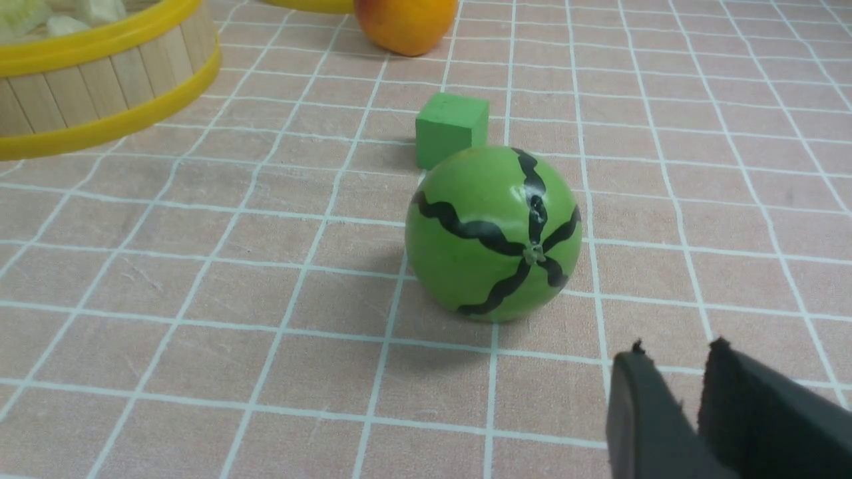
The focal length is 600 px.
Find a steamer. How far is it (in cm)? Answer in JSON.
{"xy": [100, 73], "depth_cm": 36.9}
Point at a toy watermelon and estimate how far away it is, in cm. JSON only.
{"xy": [492, 233], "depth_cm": 23.0}
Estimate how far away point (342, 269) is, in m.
0.308
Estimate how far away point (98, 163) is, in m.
0.378
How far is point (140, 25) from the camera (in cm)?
37.4
